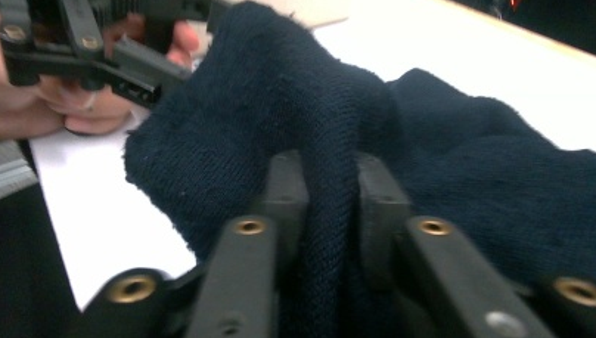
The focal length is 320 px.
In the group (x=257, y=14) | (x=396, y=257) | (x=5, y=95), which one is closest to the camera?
(x=396, y=257)

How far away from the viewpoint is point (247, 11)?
129mm

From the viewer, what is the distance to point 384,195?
8.0cm

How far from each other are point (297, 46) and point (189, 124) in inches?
1.85

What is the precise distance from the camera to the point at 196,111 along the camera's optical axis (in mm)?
117

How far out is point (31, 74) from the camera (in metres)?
0.15

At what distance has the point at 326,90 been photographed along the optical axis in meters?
0.10

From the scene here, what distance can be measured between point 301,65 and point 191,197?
5.5cm

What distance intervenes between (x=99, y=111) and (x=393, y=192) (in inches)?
8.19

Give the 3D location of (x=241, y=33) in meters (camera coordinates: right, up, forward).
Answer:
(-0.022, 0.052, 0.122)

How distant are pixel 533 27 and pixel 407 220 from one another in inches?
75.88

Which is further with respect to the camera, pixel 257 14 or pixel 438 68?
pixel 438 68

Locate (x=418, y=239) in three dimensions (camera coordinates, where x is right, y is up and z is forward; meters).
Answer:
(0.025, -0.015, 0.066)

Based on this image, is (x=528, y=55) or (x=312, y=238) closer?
(x=312, y=238)

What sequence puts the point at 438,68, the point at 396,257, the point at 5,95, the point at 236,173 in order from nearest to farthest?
the point at 396,257 < the point at 236,173 < the point at 5,95 < the point at 438,68

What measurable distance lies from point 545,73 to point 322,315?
1.243ft

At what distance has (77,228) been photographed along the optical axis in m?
0.18

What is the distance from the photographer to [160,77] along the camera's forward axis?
0.16m

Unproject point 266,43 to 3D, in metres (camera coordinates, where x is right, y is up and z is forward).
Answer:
(-0.011, 0.045, 0.114)

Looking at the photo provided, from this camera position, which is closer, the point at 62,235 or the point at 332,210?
the point at 332,210

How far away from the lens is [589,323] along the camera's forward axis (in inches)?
2.00

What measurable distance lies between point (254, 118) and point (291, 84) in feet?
0.06

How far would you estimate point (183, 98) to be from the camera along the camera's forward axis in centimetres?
12.0
